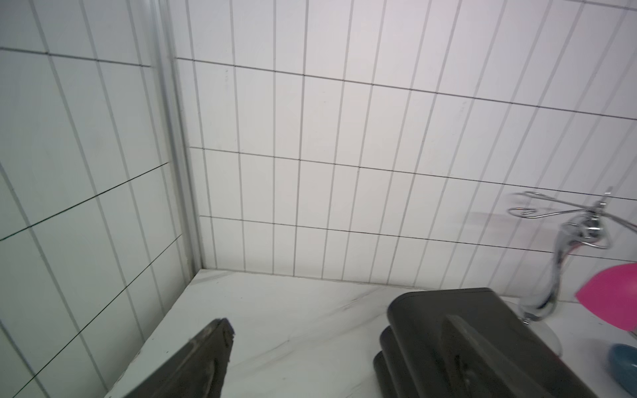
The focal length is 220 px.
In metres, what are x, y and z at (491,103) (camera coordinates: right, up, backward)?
(0.335, 0.182, -0.451)

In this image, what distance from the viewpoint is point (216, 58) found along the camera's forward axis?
42.2 centimetres

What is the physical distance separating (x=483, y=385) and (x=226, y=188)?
53.8 centimetres

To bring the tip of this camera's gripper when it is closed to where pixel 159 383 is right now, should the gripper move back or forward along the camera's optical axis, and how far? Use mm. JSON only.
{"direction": "back", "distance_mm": 36}

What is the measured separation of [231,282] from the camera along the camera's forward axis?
0.545 metres

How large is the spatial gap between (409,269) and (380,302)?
0.126 m

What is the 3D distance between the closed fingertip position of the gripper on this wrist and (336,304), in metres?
0.467

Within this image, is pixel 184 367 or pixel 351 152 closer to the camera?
pixel 184 367

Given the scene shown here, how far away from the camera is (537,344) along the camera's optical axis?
272mm

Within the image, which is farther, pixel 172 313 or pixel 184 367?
pixel 172 313

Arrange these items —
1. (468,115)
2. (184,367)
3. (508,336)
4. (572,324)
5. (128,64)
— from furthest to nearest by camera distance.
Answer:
(572,324)
(468,115)
(128,64)
(508,336)
(184,367)

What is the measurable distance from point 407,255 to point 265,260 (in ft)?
1.239

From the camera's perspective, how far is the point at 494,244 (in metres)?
0.577

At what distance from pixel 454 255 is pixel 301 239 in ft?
1.319

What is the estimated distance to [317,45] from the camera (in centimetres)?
41.3

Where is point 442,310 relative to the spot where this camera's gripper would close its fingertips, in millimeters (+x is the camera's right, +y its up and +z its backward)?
(160, -94, -213)

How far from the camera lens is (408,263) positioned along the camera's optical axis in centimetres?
59.9

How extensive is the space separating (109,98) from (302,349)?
508 millimetres

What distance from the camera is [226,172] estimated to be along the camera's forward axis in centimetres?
50.5

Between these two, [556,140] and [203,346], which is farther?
[556,140]

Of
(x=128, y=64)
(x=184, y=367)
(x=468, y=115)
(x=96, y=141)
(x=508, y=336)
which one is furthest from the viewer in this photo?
(x=468, y=115)

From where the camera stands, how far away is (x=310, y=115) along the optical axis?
18.03 inches

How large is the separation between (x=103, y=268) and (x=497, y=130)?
0.766 metres

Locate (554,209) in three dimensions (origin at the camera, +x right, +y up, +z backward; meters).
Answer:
(0.556, -0.023, -0.542)

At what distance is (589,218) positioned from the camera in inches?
15.67

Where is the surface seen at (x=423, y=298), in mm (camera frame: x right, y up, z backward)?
(140, -134, -323)

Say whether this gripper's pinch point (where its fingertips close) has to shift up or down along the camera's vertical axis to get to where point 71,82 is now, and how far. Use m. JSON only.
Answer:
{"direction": "up", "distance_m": 0.192}
